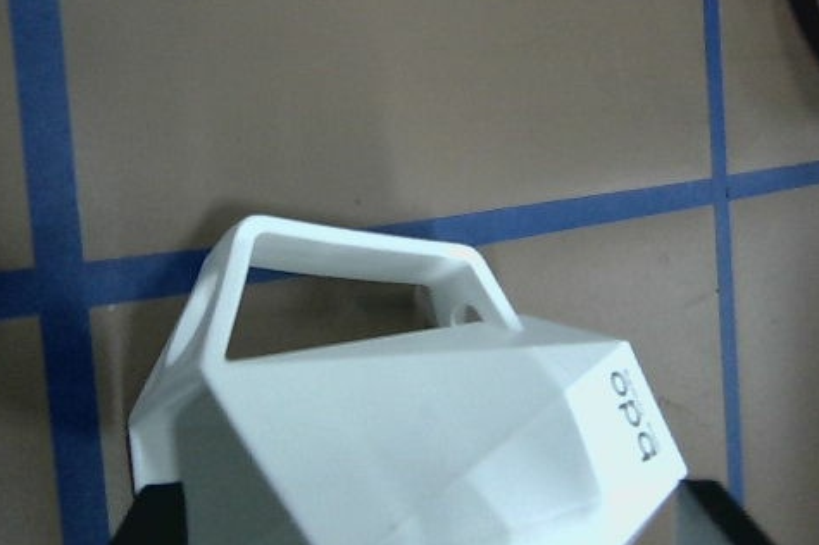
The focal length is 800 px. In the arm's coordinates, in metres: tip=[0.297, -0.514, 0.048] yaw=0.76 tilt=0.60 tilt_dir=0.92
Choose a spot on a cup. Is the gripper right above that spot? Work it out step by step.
Cup: at (400, 461)
Where the gripper would land: (433, 490)
Error right in the image: about -0.018 m
Error up in the image: about 0.013 m
Image right, in the arm's axes = (cos(yaw), sin(yaw)) = (cos(0.76), sin(0.76)) = (0.725, 0.689)
Image up, in the arm's axes = (-sin(yaw), cos(yaw)) = (-0.689, 0.725)
Move = error right * image right + error up * image up = -0.018 * (0.725, 0.689) + 0.013 * (-0.689, 0.725) = (-0.022, -0.003) m
Goal = tip + move = (0.297, -0.514) + (-0.022, -0.003) = (0.275, -0.517) m
Distance to move = sqrt((-0.022)^2 + (-0.003)^2) = 0.022 m
Lined up (within 0.02 m)? 0.022 >= 0.02, so no
